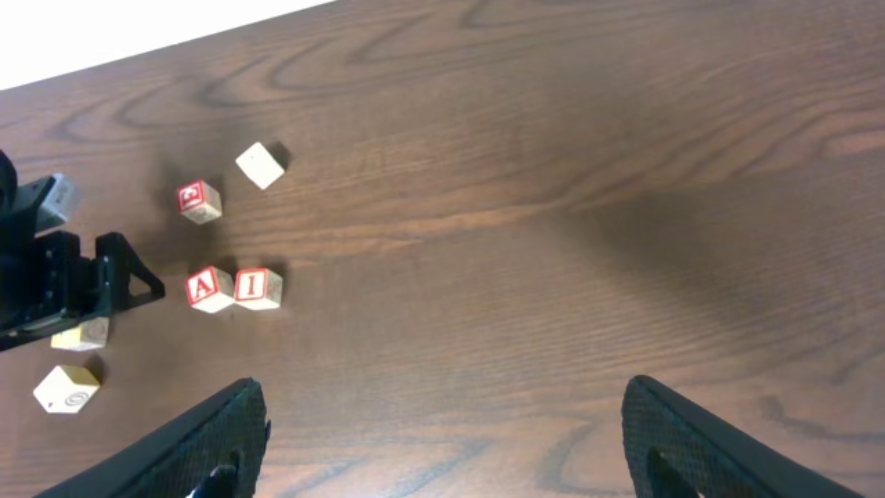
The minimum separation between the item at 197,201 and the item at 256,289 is 91 millimetres.
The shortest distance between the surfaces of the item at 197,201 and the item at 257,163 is 38 millimetres.
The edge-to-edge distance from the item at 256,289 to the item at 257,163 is 99 millimetres.
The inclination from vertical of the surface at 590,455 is 90 deg.
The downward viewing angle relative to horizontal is 68 deg.
